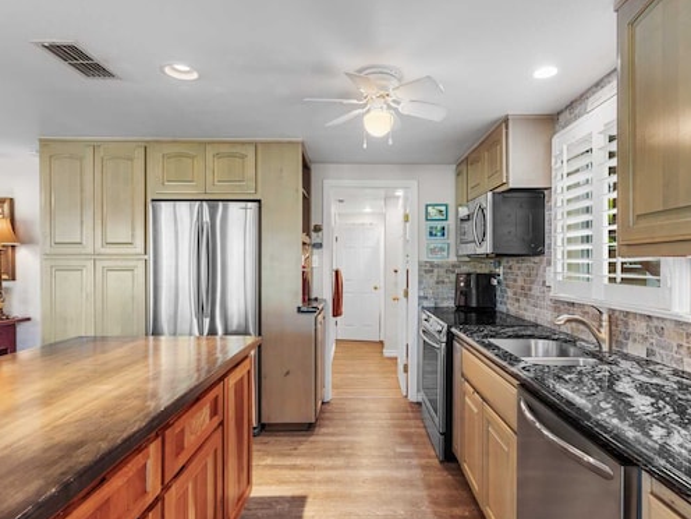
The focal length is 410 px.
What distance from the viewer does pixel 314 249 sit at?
415cm

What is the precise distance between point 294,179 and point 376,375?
9.08 ft

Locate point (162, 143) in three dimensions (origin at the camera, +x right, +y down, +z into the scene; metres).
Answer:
(-1.46, -0.93, 3.44)

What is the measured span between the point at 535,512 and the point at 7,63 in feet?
10.3

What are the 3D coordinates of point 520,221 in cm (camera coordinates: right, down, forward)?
(123, -27, 284)

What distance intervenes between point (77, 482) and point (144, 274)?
9.45 feet

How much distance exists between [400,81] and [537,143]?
42.8 inches

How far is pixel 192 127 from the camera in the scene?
315cm

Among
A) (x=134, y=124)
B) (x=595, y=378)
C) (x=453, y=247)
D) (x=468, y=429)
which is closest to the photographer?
(x=595, y=378)

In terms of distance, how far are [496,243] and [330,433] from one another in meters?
1.99

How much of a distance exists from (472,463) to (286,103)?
2407mm

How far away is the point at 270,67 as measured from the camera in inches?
85.7

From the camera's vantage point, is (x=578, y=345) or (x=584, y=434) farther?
(x=578, y=345)

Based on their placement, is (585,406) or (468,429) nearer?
(585,406)

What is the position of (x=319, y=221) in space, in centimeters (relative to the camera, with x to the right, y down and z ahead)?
(-25, -38, 414)

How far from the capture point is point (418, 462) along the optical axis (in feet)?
9.14

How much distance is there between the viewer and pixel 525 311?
3.07m

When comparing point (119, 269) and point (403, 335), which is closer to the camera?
point (119, 269)

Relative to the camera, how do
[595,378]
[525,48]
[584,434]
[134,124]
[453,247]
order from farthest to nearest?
1. [453,247]
2. [134,124]
3. [525,48]
4. [595,378]
5. [584,434]

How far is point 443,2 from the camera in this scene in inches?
63.1

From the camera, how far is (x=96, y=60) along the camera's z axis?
216 centimetres

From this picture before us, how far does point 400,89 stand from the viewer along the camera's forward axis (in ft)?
6.63

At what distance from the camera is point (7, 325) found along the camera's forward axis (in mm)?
3938
